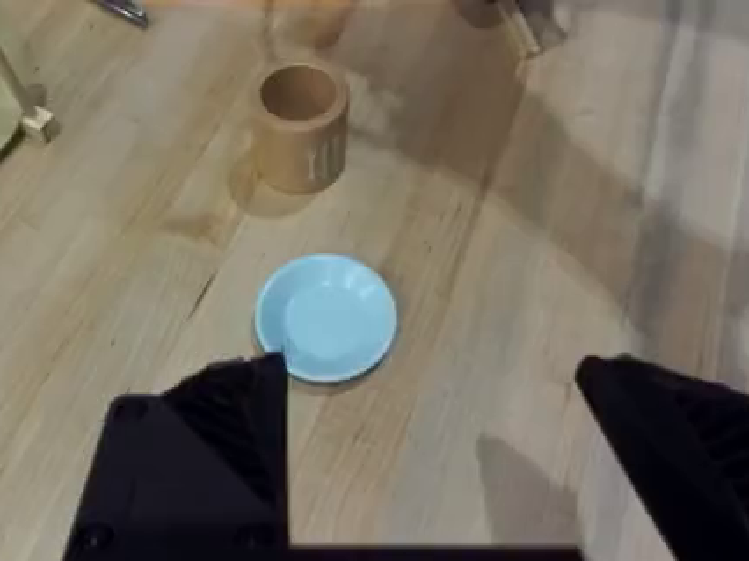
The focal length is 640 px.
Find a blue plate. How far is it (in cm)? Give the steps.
Location: (329, 317)
Endpoints: (254, 318), (396, 318)
Span in the image = 396 - 254 = 142 px
True span ≈ 7.9 cm
Depth = focal length × true span / span in the image = 640 × 7.9 / 142 = 35.6 cm
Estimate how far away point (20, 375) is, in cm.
35.7
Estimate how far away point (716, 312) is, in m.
0.363
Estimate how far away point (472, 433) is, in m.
0.335
